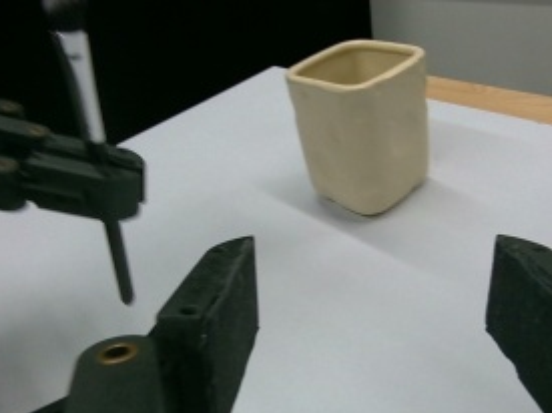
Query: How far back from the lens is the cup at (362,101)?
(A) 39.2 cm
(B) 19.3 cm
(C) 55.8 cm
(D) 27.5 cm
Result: (D) 27.5 cm
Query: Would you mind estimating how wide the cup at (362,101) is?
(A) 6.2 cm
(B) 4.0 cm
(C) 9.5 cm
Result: (C) 9.5 cm
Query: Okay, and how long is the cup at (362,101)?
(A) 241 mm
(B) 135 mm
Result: (B) 135 mm
